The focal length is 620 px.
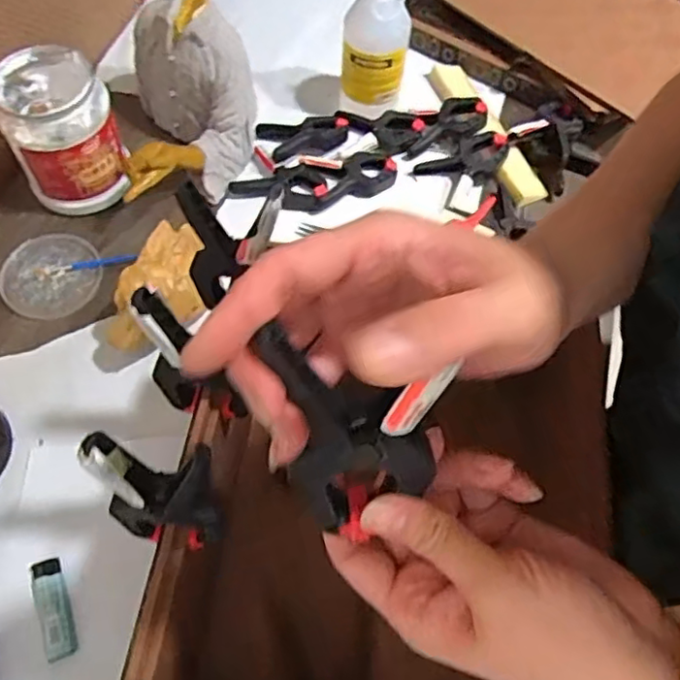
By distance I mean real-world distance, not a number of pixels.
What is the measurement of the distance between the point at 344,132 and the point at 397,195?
102 mm

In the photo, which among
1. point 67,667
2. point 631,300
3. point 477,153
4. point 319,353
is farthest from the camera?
point 477,153

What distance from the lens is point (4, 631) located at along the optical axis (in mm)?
502

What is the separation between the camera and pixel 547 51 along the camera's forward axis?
2.764 ft

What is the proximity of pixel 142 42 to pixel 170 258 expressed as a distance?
0.857 feet

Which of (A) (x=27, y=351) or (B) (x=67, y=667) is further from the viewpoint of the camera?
(A) (x=27, y=351)

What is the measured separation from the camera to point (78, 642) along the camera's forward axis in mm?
504

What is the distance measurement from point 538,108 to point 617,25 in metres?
0.200

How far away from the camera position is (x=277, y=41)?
1.130 meters

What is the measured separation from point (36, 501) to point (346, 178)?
467mm

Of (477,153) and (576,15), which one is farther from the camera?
(576,15)

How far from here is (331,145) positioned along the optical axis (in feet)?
2.473

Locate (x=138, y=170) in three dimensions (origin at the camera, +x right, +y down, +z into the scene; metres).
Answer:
(-0.208, -0.175, 0.637)

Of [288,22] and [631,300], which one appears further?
[288,22]

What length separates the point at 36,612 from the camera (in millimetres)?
510

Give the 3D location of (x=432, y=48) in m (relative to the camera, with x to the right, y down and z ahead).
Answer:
(0.121, -0.383, 0.823)

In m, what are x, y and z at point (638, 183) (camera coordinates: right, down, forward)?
(0.153, -0.080, 0.324)

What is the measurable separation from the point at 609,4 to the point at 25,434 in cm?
90.9

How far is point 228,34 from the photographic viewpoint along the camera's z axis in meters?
0.661

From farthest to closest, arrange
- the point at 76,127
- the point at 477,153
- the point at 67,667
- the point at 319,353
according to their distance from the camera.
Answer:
the point at 477,153, the point at 76,127, the point at 67,667, the point at 319,353

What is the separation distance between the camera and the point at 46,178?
2.177ft

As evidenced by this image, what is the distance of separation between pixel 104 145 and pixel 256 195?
0.564 feet

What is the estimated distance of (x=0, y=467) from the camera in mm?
572
